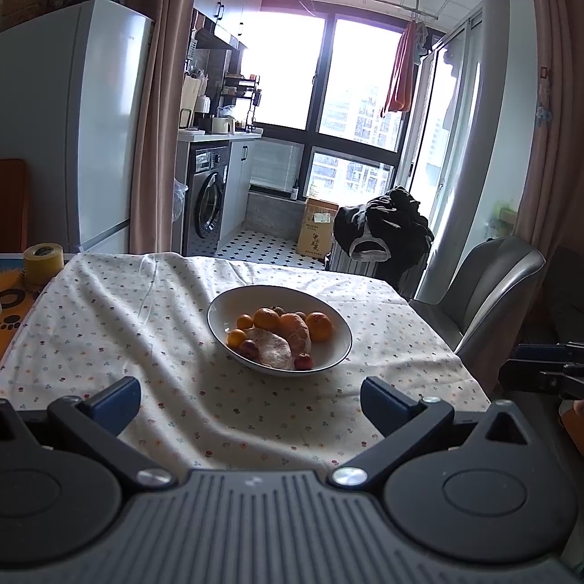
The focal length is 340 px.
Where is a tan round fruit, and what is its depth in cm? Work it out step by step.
Position in the image: (319, 325)
Endpoints: (315, 312), (324, 341)
Size in the image = sqrt((324 - 315)**2 + (341 - 312)**2) = 30 px
Real size ~ 4.4 cm
Depth = focal length * real size / size in the image = 340 * 4.4 / 30 = 49.9 cm
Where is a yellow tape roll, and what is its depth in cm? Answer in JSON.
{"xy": [42, 258], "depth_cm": 50.4}
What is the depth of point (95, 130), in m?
0.896
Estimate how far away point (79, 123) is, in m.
0.812
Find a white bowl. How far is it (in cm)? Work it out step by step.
Position in the image: (234, 303)
Endpoints: (207, 313), (350, 349)
Size in the image = sqrt((350 - 207)**2 + (349 - 313)**2) = 147 px
Real size ~ 20.2 cm
Depth = focal length * real size / size in the image = 340 * 20.2 / 147 = 46.7 cm
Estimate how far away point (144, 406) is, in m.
0.341
